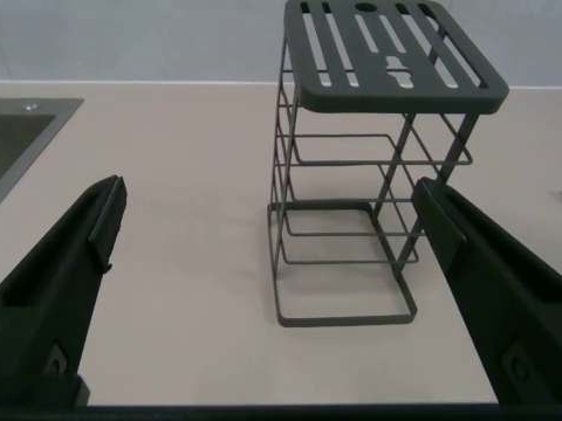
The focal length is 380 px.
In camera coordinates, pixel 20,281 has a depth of 78 mm.
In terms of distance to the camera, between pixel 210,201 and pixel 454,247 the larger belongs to pixel 210,201.
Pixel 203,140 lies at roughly 535 mm from the camera.
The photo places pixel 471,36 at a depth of 692 mm.
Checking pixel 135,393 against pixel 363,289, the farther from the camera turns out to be pixel 363,289.
